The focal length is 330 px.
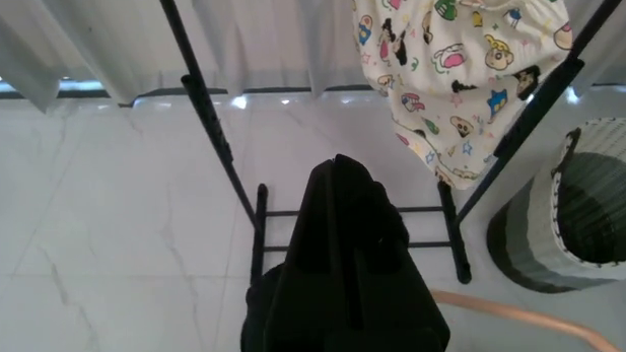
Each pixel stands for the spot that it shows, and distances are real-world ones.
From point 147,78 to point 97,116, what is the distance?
302 mm

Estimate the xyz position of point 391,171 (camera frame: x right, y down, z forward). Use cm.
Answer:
(32.4, -1.6, 137.0)

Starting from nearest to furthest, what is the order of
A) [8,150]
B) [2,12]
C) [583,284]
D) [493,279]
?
[583,284] → [493,279] → [2,12] → [8,150]

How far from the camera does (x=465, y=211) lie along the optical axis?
1081 mm

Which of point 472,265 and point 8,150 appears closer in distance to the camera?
point 472,265

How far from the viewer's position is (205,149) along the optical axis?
145.8 centimetres

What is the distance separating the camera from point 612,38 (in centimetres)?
133.0

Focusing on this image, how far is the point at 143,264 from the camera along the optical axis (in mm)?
1178

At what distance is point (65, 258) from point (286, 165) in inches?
35.58

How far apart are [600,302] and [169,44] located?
6.166ft

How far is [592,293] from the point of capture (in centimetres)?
108.2

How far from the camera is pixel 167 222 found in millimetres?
1268

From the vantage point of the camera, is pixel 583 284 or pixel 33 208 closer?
pixel 583 284

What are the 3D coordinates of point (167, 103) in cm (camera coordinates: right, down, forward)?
(-71.2, -35.4, 160.7)

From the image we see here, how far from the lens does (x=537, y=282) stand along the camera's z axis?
0.98 m

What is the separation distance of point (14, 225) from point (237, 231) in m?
0.90

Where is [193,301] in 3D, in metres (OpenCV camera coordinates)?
(-0.407, 0.430, 1.107)

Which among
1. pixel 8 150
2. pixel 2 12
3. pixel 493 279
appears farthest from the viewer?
pixel 8 150

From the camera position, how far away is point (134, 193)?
134.0 centimetres

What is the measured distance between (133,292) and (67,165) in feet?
2.31

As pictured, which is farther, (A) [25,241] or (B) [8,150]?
(B) [8,150]

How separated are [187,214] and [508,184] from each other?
1283mm

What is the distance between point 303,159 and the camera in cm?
141.9
